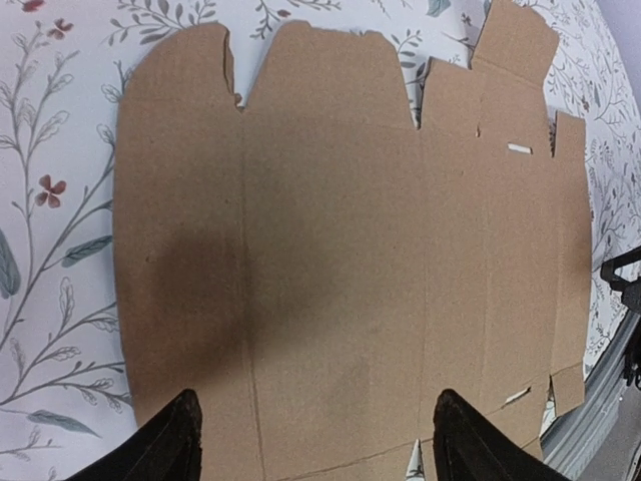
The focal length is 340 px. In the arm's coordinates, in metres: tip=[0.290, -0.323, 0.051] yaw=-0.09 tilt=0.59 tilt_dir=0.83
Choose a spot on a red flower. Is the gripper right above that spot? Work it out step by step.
Red flower: pixel (50, 194)
Going straight down, the gripper lands at: (274, 362)
Error right in the image ≈ -0.094 m
Error up in the image ≈ 0.070 m
Image right, in the arm's axes = (cos(yaw), sin(yaw)) = (cos(-0.09), sin(-0.09)) = (0.996, -0.090)
Image up, in the arm's axes = (-sin(yaw), cos(yaw)) = (0.090, 0.996)
Move = error right × image right + error up × image up = -0.094 × (0.996, -0.090) + 0.070 × (0.090, 0.996) = (-0.087, 0.078) m
Goal = tip + move = (0.290, -0.323) + (-0.087, 0.078) = (0.203, -0.245) m
Length of the move = √((-0.087)² + 0.078²) = 0.117 m
Lined up (within 0.02 m)? 0.117 ≥ 0.02, so no
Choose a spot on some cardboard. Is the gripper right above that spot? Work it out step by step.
Cardboard: pixel (331, 263)
Going straight down, the gripper lands at: (274, 362)
Error right in the image ≈ 0.026 m
Error up in the image ≈ 0.043 m
Image right, in the arm's axes = (cos(yaw), sin(yaw)) = (cos(-0.09), sin(-0.09)) = (0.996, -0.090)
Image up, in the arm's axes = (-sin(yaw), cos(yaw)) = (0.090, 0.996)
Move = error right × image right + error up × image up = 0.026 × (0.996, -0.090) + 0.043 × (0.090, 0.996) = (0.030, 0.040) m
Goal = tip + move = (0.290, -0.323) + (0.030, 0.040) = (0.320, -0.283) m
Length of the move = √(0.030² + 0.040²) = 0.050 m
Lined up (within 0.02 m)? 0.050 ≥ 0.02, so no
